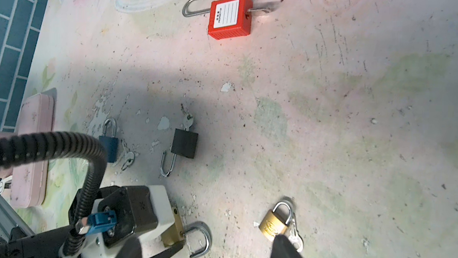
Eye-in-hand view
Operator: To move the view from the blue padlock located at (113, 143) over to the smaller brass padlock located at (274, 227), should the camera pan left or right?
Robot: Right.
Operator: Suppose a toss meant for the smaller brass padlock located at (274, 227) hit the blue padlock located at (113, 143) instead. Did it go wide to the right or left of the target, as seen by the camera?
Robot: Left.
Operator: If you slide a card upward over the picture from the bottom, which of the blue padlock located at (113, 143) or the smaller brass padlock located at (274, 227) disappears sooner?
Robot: The smaller brass padlock.
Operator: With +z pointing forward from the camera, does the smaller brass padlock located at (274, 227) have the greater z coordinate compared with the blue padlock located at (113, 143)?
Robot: No.
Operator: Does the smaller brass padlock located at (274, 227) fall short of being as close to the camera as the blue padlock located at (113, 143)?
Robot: No.
